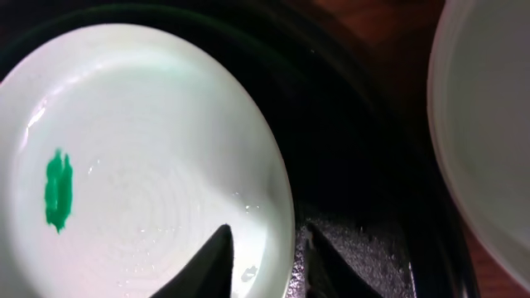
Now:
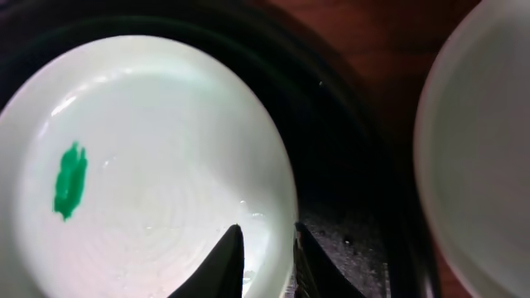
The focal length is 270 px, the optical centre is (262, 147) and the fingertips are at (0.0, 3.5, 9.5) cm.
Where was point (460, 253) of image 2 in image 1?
[495, 231]
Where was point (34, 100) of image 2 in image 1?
[9, 108]
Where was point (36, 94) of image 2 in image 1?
[10, 101]
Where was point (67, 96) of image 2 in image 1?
[42, 102]
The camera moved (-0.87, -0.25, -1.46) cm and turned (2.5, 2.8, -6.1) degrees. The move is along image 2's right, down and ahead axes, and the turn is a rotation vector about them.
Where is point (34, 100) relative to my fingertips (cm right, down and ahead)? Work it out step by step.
Same point in image 1: (9, 108)
Lens distortion: small
Without the rotation = (9, 108) rotated by (-2.5, -2.8, 6.1) degrees = (-10, 90)
Parallax in x = -10 − 34 = -44 px
Pixels from centre = -10 − 262 = -272 px
Depth = (focal length × move right − pixels from centre × move ahead) ÷ parallax = (270 × (-0.87) − (-272) × (-1.46)) ÷ (-44) = (-234.9 − 397.12) ÷ (-44) = -632.02 ÷ (-44) = 14.4 cm
Right of the camera ≈ -12.4 cm
Down from the camera ≈ -2.6 cm
Offset = (right, down, depth) − fingertips = (-12.4, -2.6, 14.4) − (0.0, 3.5, 9.5) = (-12.4, -6.1, 4.9) cm
Between the fingers? no
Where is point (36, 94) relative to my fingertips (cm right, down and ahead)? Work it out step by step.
Same point in image 1: (10, 101)
Lens distortion: small
Without the rotation = (10, 101) rotated by (-2.5, -2.8, 6.1) degrees = (-7, 83)
Parallax in x = -7 − 36 = -43 px
Pixels from centre = -7 − 262 = -269 px
Depth = (focal length × move right − pixels from centre × move ahead) ÷ parallax = (270 × (-0.87) − (-269) × (-1.46)) ÷ (-43) = (-234.9 − 392.74) ÷ (-43) = -627.64 ÷ (-43) = 14.6 cm
Right of the camera ≈ -12.4 cm
Down from the camera ≈ -2.9 cm
Offset = (right, down, depth) − fingertips = (-12.4, -2.9, 14.6) − (0.0, 3.5, 9.5) = (-12.4, -6.4, 5.1) cm
Between the fingers? no
